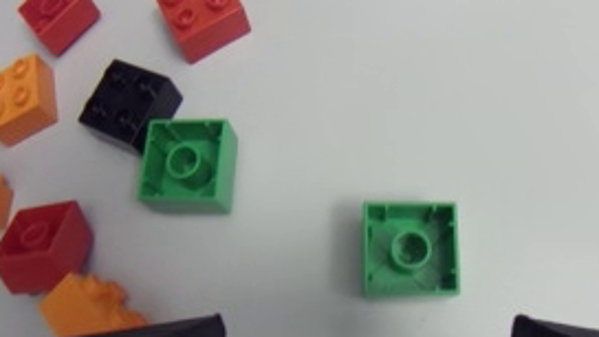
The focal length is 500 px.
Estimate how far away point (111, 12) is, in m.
0.22
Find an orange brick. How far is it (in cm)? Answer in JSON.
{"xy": [20, 93], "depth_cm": 18.1}
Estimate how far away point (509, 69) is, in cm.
20.8
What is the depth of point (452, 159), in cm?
19.6
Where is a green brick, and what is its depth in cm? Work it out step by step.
Location: (410, 227)
Opposite edges: (364, 249), (456, 249)
Apparent size = 456 - 364 = 92 px
True size ≈ 3.2 cm
Distance = focal length × true size / apparent size = 500 × 3.2 / 92 = 17.4 cm
